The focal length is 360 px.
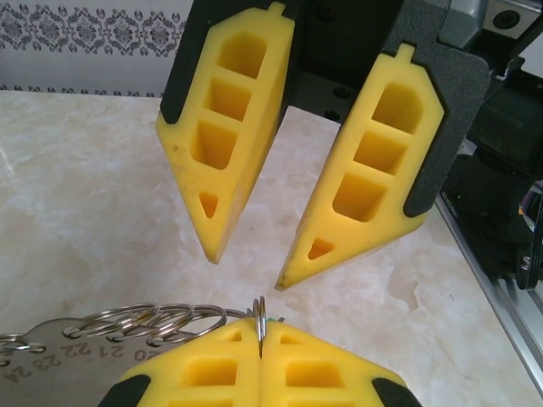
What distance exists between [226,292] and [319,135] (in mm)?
291

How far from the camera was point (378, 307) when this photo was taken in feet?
1.00

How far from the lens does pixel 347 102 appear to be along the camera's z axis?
0.442ft

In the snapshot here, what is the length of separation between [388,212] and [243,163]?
1.45 inches

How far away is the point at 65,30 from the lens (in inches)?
22.51

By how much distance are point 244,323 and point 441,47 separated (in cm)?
8.1

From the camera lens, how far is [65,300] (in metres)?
0.28

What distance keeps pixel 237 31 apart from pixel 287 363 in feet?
0.26

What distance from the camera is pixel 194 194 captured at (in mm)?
89

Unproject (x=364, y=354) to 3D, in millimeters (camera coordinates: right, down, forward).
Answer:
(70, 115, 271)

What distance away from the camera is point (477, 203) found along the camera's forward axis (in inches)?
15.14

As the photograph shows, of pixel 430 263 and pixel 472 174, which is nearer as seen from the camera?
pixel 430 263

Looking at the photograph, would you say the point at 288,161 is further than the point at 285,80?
Yes

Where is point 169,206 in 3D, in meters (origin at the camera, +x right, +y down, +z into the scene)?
(-0.109, 0.003, 0.379)

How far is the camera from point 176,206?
0.38 metres

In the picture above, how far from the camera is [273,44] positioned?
88mm

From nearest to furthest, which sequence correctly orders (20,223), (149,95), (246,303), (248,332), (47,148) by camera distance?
(248,332) < (246,303) < (20,223) < (47,148) < (149,95)
